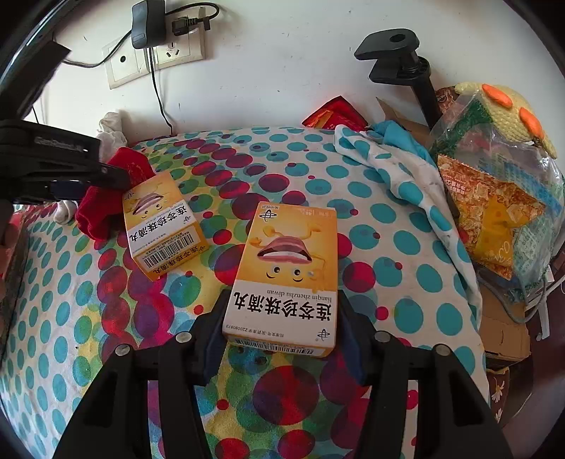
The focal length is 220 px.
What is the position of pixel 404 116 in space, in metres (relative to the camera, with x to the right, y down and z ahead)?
(0.197, -0.203, 0.257)

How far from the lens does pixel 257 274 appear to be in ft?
0.350

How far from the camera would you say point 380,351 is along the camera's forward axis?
6.9cm

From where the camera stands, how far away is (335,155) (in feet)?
0.727

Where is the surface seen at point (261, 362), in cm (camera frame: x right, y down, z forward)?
(-1.0, 6.0, 9.9)

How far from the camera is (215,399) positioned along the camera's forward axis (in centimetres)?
8.7

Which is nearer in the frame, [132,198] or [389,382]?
[389,382]

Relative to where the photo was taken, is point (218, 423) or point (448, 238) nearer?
point (218, 423)

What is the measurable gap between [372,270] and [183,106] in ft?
1.036

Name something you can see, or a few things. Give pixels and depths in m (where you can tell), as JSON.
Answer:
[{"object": "smaller yellow box", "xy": [161, 226], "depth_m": 0.119}, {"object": "large yellow medicine box", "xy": [286, 278], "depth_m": 0.105}, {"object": "black clamp", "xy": [399, 59]}, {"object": "red sock", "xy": [102, 208]}, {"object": "dotted cloth", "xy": [405, 176]}]

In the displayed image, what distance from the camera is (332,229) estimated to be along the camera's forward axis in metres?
0.123

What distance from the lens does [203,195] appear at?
178 millimetres

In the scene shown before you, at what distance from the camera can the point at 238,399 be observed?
8.9 centimetres

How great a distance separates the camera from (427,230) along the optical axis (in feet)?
0.503

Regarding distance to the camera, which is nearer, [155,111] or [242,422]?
[242,422]

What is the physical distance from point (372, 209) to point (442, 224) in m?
0.063

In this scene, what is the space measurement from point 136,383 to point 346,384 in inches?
3.74

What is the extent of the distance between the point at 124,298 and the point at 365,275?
16.1 cm
